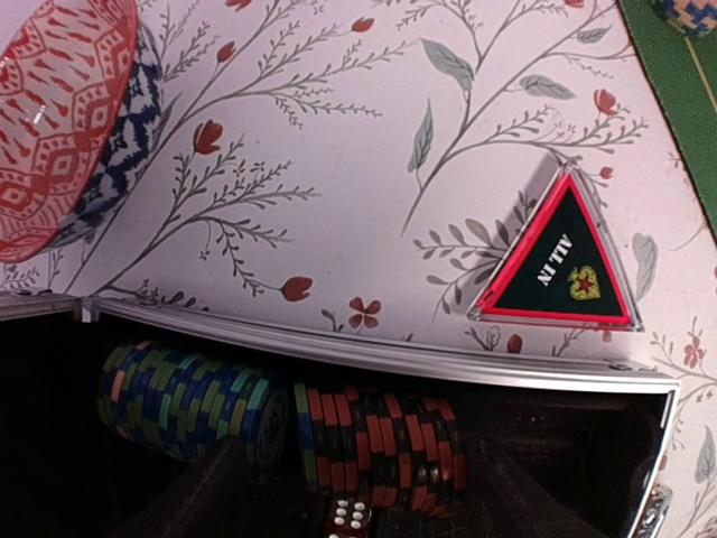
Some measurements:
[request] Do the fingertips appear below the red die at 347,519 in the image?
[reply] no
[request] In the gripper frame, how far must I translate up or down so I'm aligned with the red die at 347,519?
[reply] down by 42 mm
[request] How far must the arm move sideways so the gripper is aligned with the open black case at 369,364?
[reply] right by 3 mm
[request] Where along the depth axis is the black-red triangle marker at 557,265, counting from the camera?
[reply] 121 mm
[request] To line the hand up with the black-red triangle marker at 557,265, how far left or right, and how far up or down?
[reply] right by 70 mm, up by 35 mm
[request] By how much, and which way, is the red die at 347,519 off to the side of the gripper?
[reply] left by 3 mm
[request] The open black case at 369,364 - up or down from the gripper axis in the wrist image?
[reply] up
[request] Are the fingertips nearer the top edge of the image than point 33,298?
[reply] no
